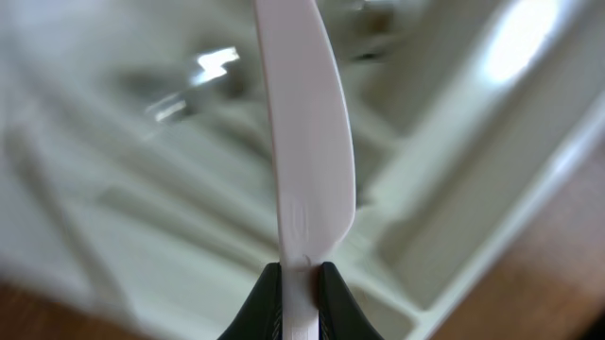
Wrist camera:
In this picture, how far from the camera is pixel x=234, y=85 in centimeters? Tell me briefly.
The image puts pixel x=234, y=85 at a depth of 19.9 cm.
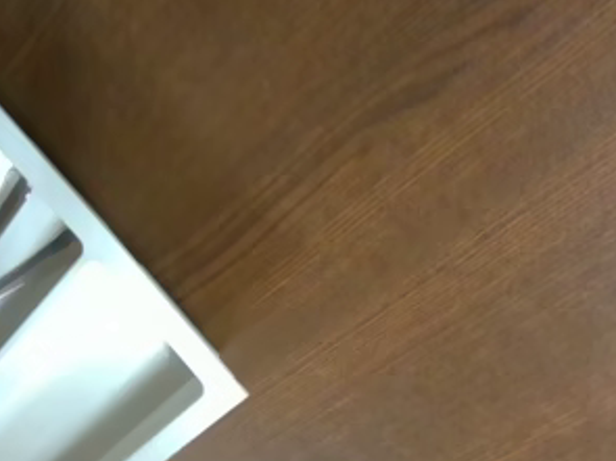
In this picture, how far from the camera is pixel x=447, y=416 in centimeters? Tell me briefly.
The image puts pixel x=447, y=416 at a depth of 38.4 cm.
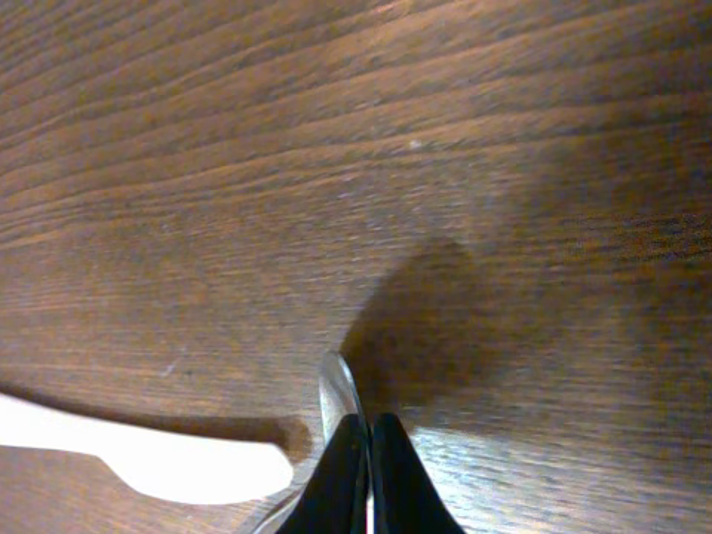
In this picture, how far from the camera is pixel x=611, y=370 in centimeters? Tell me briefly.
The image puts pixel x=611, y=370 at a depth of 7.9 cm.
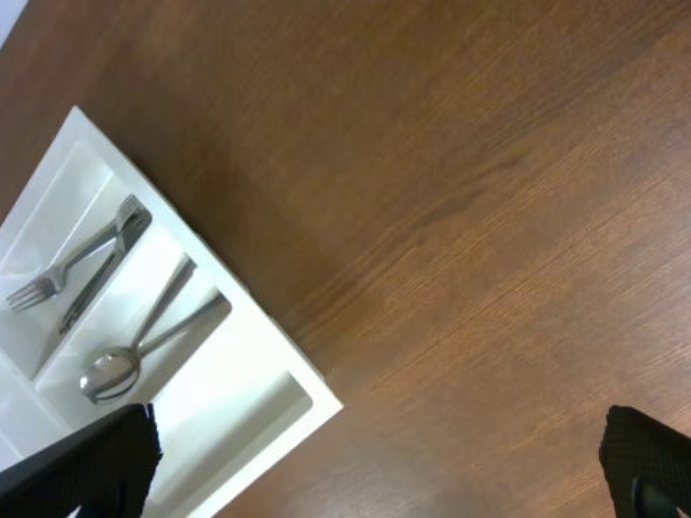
In this picture, how far from the camera is pixel x=195, y=492 in centimeters? Tell me briefly.
The image puts pixel x=195, y=492 at a depth of 46.7 cm.
